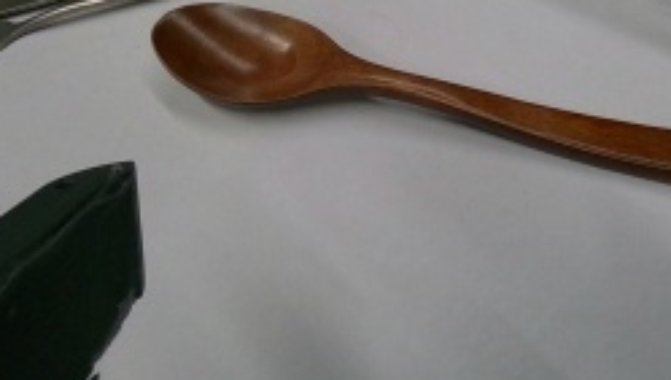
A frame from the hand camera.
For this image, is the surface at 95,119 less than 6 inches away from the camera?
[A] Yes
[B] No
[B] No
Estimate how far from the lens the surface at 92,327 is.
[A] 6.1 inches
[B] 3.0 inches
[B] 3.0 inches
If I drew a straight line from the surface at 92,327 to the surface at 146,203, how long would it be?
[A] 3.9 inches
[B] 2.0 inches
[A] 3.9 inches
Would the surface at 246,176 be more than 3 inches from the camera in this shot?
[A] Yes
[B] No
[A] Yes
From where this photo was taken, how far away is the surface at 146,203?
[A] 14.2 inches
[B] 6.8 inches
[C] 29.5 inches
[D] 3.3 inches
[B] 6.8 inches
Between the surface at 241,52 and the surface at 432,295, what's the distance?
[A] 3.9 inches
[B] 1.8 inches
[A] 3.9 inches
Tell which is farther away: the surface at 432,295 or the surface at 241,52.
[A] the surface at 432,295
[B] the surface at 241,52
[B] the surface at 241,52
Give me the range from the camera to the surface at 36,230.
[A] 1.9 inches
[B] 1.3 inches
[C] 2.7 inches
[C] 2.7 inches
